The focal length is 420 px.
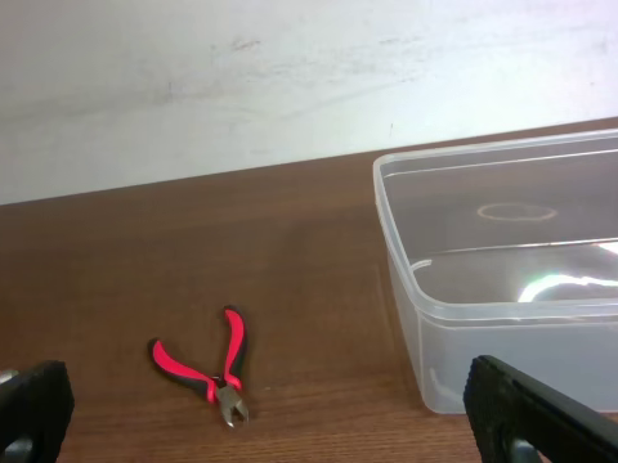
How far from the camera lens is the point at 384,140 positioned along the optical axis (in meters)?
0.61

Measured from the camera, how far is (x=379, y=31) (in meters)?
0.54

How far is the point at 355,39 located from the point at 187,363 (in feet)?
1.44

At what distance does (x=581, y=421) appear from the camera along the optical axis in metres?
0.07

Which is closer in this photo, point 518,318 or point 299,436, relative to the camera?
point 518,318

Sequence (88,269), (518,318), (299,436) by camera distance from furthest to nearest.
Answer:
1. (88,269)
2. (299,436)
3. (518,318)

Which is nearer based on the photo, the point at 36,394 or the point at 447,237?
the point at 36,394

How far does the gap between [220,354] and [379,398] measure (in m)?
0.12

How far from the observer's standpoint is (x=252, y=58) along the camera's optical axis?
1.772 ft

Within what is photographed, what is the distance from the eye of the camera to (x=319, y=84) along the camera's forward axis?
56.4cm

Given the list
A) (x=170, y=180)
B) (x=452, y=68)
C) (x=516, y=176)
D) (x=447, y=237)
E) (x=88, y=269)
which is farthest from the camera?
(x=170, y=180)

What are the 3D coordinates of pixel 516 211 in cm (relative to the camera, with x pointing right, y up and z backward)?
(17.7, 1.7, -37.4)

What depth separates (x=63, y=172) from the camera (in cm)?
60.0

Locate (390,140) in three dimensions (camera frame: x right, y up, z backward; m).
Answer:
(0.116, 0.130, -0.614)

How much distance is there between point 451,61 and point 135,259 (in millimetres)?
468

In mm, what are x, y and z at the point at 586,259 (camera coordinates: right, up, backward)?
(231, -23, -369)

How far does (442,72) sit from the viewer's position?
1.865ft

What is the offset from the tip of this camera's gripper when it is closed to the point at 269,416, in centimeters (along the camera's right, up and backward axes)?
(-1.7, -8.7, -17.6)

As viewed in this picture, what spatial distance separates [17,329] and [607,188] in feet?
1.74

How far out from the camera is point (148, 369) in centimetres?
31.2

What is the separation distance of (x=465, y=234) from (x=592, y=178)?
10.5 centimetres

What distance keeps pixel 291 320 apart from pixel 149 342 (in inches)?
4.67

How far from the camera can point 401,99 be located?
0.58 metres

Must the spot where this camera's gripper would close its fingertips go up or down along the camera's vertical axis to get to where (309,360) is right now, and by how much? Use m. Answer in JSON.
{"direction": "down", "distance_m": 0.061}

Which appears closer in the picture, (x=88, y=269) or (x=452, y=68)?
(x=88, y=269)

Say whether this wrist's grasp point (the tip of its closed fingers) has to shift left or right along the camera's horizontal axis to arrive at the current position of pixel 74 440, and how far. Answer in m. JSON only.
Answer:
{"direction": "left", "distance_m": 0.149}

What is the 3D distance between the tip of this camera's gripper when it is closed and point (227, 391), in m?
0.20
